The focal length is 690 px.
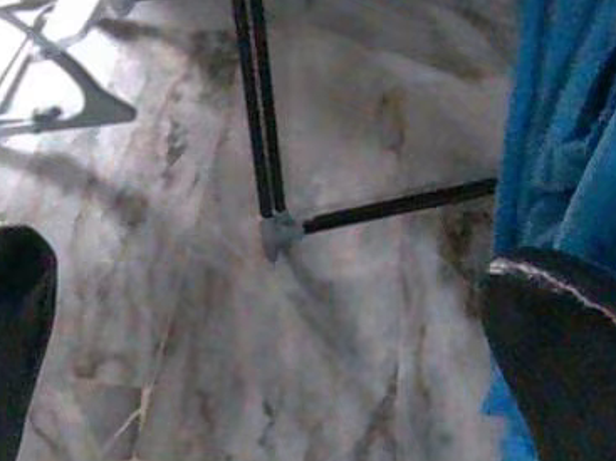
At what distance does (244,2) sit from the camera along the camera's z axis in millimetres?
786

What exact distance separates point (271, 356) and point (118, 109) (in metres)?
0.456

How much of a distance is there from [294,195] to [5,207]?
0.436m

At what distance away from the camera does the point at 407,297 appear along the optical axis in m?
0.926

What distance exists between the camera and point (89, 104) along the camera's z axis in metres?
1.024

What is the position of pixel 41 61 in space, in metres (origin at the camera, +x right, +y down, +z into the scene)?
(-0.469, -0.299, 1.156)

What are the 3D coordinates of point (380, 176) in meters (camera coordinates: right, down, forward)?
(0.109, -0.083, 1.068)

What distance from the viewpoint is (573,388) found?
8.3cm

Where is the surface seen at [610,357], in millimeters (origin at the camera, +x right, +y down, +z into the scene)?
(32, 14, 77)

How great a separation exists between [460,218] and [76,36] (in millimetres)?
622

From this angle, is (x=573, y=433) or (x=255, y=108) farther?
(x=255, y=108)

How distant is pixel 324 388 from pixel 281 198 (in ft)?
0.821

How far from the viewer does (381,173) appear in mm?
1073

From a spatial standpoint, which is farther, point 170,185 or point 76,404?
point 170,185

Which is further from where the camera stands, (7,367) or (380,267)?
(380,267)

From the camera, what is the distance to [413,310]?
91.3 cm

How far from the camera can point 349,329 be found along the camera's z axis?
88.7 cm

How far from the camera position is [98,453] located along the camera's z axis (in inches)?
29.90

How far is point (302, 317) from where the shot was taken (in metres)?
0.893

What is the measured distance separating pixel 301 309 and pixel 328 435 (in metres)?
0.174

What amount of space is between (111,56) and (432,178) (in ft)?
2.032

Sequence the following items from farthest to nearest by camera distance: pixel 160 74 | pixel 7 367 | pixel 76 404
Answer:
1. pixel 160 74
2. pixel 76 404
3. pixel 7 367

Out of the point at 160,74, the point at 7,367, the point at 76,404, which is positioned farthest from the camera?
the point at 160,74
